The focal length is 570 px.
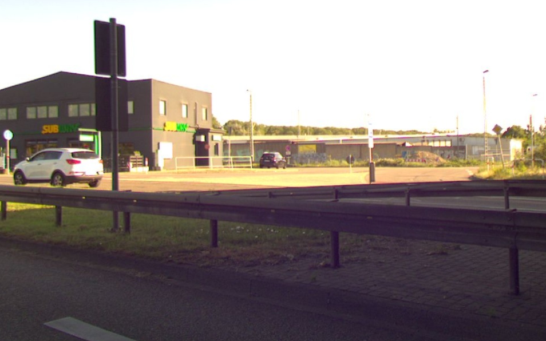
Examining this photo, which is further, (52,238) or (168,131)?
(168,131)

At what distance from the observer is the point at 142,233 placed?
31.6 feet

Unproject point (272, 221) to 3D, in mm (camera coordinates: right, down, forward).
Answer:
(-3, 556, 6457)

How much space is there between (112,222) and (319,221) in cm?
623

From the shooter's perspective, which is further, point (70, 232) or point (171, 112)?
point (171, 112)

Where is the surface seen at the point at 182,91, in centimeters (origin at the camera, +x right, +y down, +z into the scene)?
(-809, -700, 5213)

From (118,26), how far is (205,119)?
46.2m

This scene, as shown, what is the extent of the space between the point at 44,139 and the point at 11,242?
44.9 meters

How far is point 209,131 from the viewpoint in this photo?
175ft

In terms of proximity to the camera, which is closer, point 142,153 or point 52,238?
point 52,238

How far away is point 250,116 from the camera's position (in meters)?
77.0

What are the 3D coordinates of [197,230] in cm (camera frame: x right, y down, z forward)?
(-124, 95, 963)

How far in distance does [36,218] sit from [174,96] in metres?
38.6

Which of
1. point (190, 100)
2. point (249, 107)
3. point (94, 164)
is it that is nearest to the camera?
point (94, 164)

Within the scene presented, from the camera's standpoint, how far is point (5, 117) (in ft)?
172

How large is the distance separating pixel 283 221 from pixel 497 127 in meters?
24.7

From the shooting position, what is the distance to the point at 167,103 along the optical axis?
49584 millimetres

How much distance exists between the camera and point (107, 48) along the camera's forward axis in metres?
9.71

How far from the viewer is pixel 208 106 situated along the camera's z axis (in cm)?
5605

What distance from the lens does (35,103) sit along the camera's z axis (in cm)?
5140

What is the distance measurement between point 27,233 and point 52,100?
44.3 m

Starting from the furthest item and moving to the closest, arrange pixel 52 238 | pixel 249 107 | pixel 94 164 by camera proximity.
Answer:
pixel 249 107 > pixel 94 164 > pixel 52 238

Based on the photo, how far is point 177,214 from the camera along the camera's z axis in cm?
765
